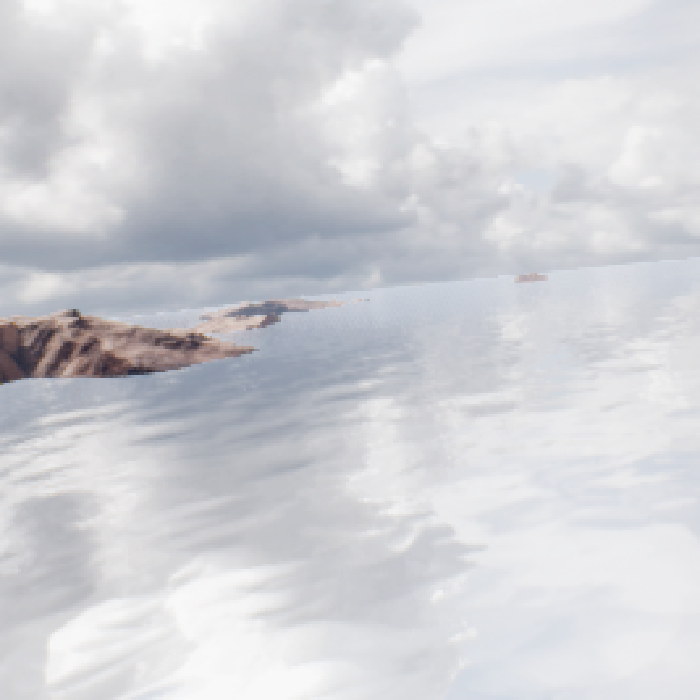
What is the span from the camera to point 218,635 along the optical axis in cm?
3141

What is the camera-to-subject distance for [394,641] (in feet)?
96.0

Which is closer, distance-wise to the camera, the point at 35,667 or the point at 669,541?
the point at 35,667

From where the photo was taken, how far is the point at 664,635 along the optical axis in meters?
27.2

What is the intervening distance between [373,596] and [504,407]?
1458 inches

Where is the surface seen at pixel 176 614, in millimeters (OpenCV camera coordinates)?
(-6351, 9485, 33777)

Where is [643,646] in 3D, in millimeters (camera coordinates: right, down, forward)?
(8807, 8559, 26749)

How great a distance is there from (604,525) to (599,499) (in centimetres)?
397

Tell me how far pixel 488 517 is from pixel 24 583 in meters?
20.7

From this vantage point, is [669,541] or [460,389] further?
[460,389]

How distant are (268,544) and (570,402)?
33.9m

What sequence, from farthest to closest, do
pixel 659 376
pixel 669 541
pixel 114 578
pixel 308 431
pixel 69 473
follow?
pixel 659 376 > pixel 308 431 > pixel 69 473 > pixel 114 578 > pixel 669 541

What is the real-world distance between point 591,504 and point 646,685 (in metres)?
16.7

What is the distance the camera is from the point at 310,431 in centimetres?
6751

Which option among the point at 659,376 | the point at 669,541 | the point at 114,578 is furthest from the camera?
the point at 659,376

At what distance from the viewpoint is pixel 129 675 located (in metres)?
29.3

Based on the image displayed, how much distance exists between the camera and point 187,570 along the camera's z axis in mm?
38533

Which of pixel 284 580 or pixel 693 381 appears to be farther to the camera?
pixel 693 381

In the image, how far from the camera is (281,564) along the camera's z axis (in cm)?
3782

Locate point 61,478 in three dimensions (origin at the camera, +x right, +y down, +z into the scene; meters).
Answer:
(-19.71, 8.30, 61.01)

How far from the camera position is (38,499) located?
55.3 m

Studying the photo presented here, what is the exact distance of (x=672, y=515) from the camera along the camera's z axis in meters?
37.9

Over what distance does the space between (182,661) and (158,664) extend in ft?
2.53
